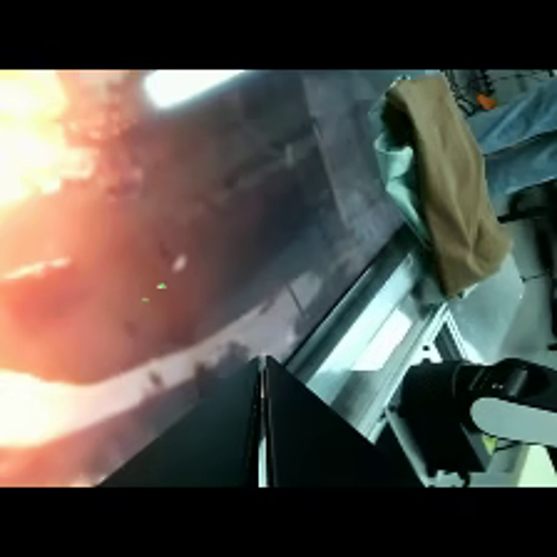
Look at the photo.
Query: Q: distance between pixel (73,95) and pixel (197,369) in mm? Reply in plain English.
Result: The distance from pixel (73,95) to pixel (197,369) is 267 mm.
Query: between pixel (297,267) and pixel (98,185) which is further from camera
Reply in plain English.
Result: Ranking pixel (297,267) and pixel (98,185) by depth, the farther comes out as pixel (297,267).
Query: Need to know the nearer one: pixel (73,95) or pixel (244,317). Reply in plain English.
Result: Of pixel (73,95) and pixel (244,317), nearest the camera position is pixel (73,95).
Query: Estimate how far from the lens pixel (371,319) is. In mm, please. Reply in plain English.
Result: Pixel (371,319) sits 771 mm from the camera.
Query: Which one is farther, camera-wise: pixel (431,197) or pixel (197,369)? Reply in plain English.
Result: Looking at pixel (431,197) and pixel (197,369), the one further back is pixel (431,197).
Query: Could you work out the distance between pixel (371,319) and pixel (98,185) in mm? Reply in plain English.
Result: The Euclidean distance from pixel (371,319) to pixel (98,185) measures 403 mm.
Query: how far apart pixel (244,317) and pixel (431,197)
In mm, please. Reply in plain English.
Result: Pixel (431,197) lies at a distance from pixel (244,317) of about 388 mm.
